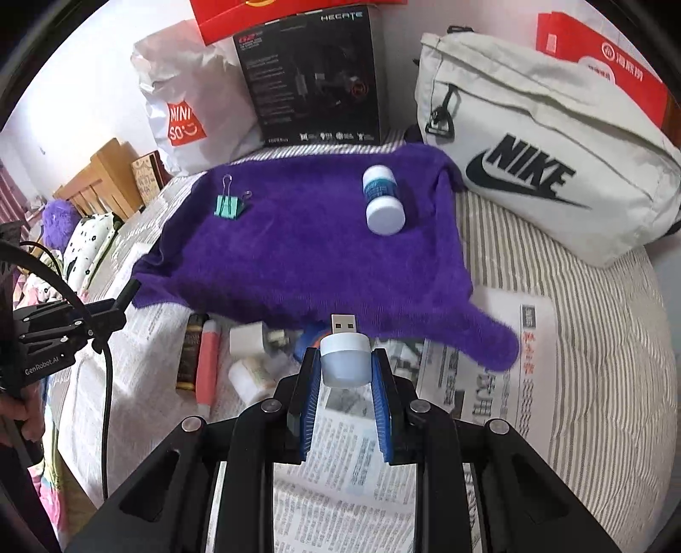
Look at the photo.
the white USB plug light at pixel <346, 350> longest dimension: 0.03 meters
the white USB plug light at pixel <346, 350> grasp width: 0.02 meters
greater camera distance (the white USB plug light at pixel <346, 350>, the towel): the towel
